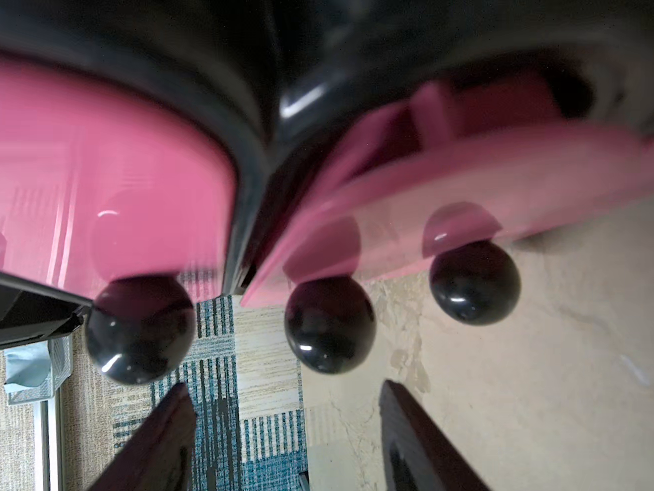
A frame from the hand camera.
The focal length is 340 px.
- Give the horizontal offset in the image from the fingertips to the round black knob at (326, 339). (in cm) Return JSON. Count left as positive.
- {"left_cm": -1.3}
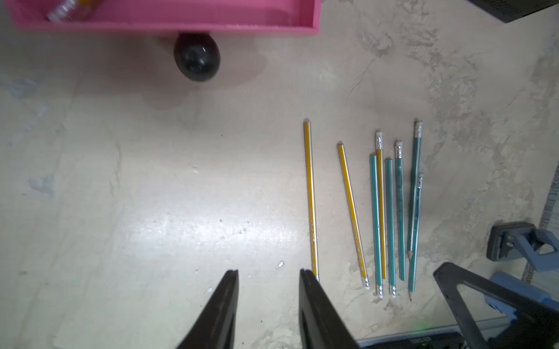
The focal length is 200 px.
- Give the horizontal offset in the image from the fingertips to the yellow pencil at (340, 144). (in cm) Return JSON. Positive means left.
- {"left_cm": -7.7}
